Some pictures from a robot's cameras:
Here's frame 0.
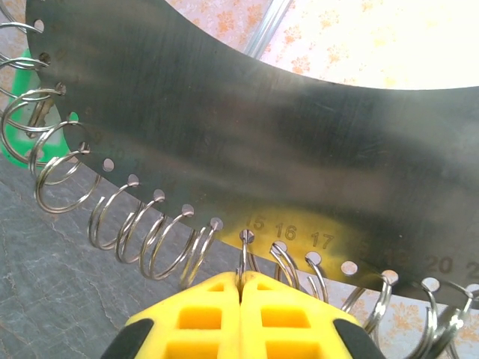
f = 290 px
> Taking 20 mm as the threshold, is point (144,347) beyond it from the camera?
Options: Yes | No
Yes
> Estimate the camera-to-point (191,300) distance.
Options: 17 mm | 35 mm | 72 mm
72 mm
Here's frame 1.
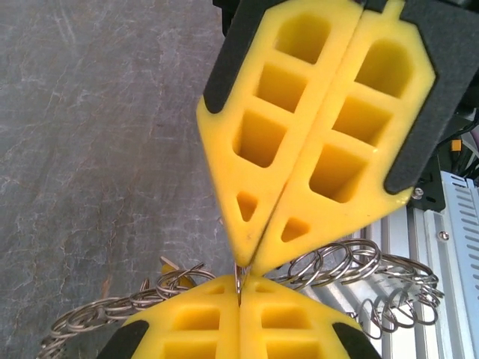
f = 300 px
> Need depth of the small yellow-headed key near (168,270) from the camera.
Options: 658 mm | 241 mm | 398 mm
241 mm
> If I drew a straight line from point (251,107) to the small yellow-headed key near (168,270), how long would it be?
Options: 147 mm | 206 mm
206 mm
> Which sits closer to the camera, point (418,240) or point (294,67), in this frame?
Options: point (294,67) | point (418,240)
point (294,67)
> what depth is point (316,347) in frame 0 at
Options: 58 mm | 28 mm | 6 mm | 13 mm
58 mm
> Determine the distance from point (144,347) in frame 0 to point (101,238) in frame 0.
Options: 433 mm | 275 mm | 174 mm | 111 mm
433 mm
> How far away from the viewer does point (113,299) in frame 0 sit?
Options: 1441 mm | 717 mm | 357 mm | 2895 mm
357 mm
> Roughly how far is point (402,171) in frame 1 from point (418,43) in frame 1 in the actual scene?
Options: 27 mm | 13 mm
27 mm
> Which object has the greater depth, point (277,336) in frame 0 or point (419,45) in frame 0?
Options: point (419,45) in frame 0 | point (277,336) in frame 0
point (419,45) in frame 0
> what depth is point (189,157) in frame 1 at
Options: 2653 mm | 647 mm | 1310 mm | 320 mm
320 mm
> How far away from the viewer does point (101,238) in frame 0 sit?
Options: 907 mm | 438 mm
438 mm
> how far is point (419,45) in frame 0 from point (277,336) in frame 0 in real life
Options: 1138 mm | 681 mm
681 mm
